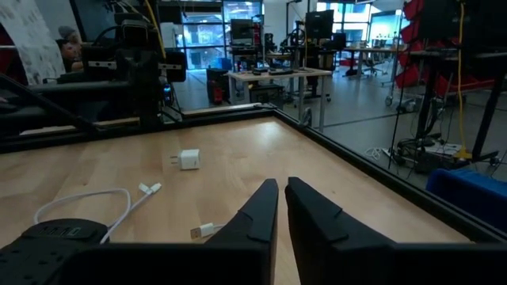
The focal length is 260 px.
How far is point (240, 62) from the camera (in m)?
4.099
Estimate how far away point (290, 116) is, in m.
0.744
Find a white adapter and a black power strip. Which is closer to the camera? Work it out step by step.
White adapter: pixel (188, 158), depth ≈ 49.0 cm
Black power strip: pixel (34, 256), depth ≈ 26.3 cm
Depths: 26.3 < 49.0
Closer to the camera: black power strip
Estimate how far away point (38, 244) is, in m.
0.280
